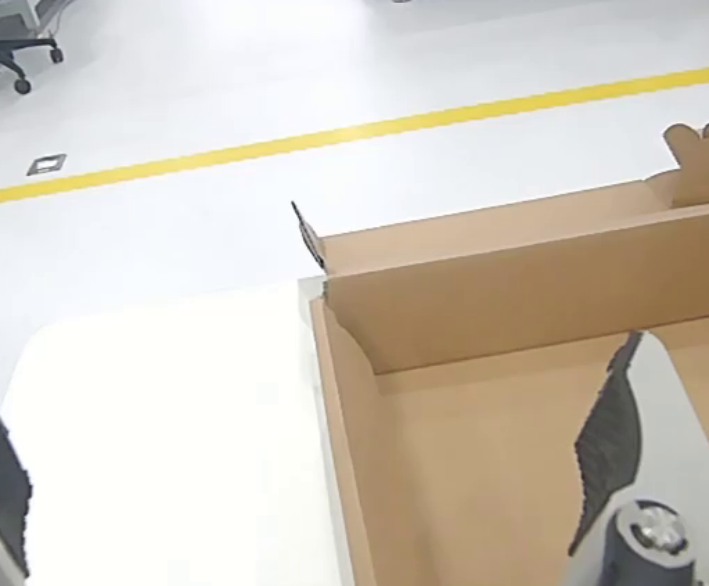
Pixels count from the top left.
[request] If you stretched a string from the surface at (x=691, y=104) straight to the surface at (x=121, y=104), how long would it be?
[reply] 6.6 ft
[request] Say which is nearer to the lens: the surface at (x=165, y=504) or the surface at (x=154, y=153).
[reply] the surface at (x=165, y=504)
[request] How far does the camera sit from the surface at (x=637, y=54)?
[reply] 7.8 ft
[request] distance from the surface at (x=637, y=54) to the surface at (x=567, y=172)?
[reply] 2.6 ft
[request] The surface at (x=567, y=172) is how far from the camera?
[reply] 6.2 ft
[request] Does the surface at (x=565, y=423) appear deeper in the image than the surface at (x=121, y=104)?
[reply] no
[request] I want to know how far the surface at (x=691, y=104) is from the camera.
[reply] 6.9 ft
